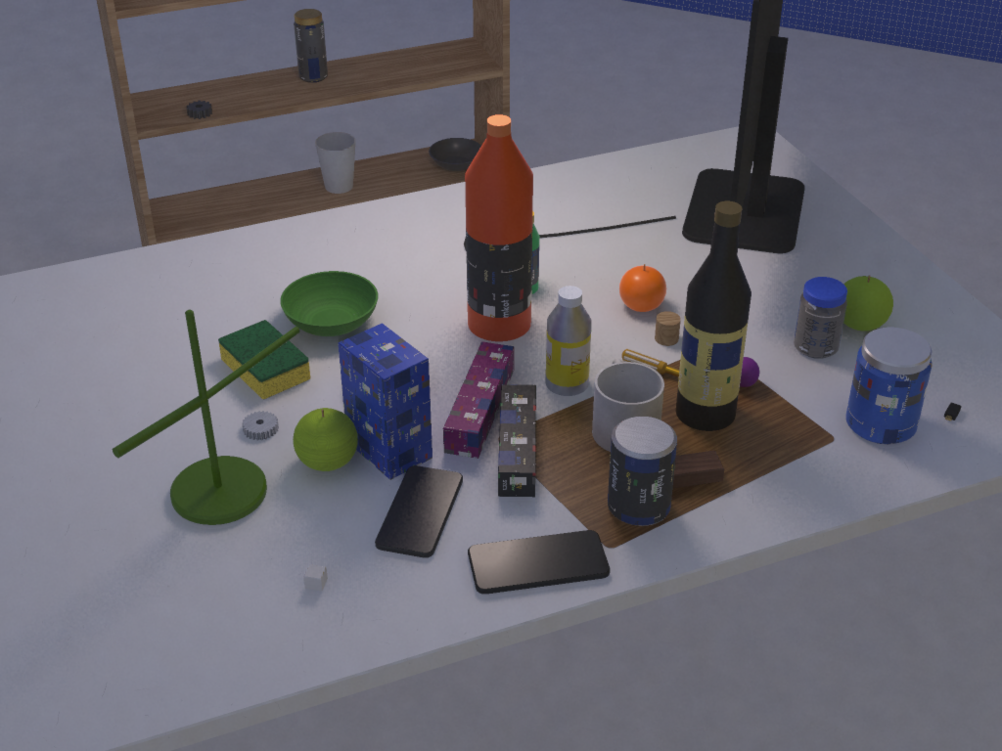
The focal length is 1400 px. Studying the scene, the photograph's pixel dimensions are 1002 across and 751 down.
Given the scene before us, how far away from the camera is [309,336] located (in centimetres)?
191.5

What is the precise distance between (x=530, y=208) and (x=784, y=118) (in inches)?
89.38

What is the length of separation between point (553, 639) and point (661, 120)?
1.93 m

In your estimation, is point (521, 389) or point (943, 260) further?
point (943, 260)

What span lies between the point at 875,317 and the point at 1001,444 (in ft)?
0.82

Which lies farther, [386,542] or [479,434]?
[479,434]

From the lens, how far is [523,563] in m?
1.56

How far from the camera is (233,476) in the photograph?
1.67 metres

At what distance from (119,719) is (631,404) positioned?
2.217 ft

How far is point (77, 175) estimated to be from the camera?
3646 mm

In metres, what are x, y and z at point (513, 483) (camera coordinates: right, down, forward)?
(0.014, 0.127, 1.645)

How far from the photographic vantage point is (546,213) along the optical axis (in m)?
2.17

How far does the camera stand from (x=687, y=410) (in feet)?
5.74

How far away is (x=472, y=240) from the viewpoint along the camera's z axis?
1.83 metres

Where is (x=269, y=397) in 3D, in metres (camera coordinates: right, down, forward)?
(-0.299, 0.028, 1.809)

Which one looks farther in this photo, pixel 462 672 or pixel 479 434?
pixel 462 672

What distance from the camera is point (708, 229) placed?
2117 mm

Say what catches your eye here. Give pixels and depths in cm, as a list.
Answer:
- bottle (499, 237): 180.4 cm
- cylinder (667, 329): 188.1 cm
